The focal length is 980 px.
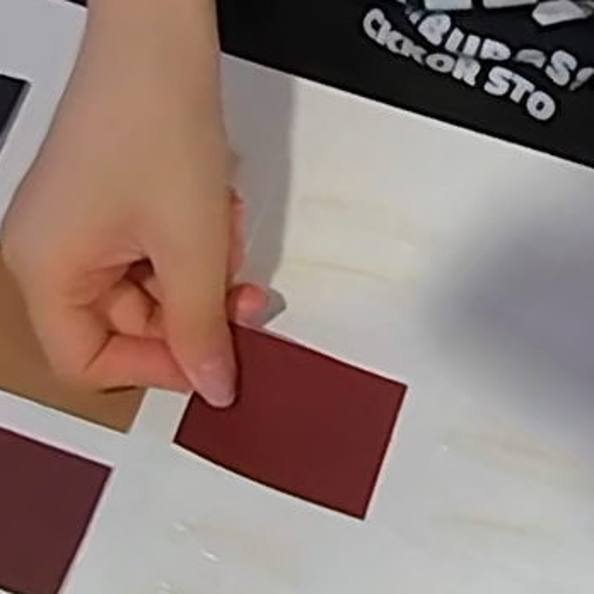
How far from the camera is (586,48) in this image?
0.337 metres

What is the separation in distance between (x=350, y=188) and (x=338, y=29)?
0.064 meters

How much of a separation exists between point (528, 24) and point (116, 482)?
202 mm

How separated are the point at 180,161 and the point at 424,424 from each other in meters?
0.115

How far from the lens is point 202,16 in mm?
295

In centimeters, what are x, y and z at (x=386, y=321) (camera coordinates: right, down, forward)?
(3.1, 0.9, 33.4)

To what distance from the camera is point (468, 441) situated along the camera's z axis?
320 mm

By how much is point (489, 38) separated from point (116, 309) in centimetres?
15.3

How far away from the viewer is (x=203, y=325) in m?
0.305

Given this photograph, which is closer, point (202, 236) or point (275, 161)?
point (202, 236)

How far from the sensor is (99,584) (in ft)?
0.999

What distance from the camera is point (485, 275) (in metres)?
0.340

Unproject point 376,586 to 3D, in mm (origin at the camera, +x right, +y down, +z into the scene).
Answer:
(25, 92, 304)

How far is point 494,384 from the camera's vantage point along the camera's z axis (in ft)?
1.073

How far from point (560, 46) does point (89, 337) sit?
0.184 metres

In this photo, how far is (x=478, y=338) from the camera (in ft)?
1.095

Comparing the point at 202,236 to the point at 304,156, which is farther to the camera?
the point at 304,156

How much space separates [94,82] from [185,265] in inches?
2.28

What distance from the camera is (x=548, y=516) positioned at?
0.309 meters

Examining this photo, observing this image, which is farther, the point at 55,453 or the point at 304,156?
the point at 304,156

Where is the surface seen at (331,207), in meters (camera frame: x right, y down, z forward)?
(0.013, -0.031, 0.350)
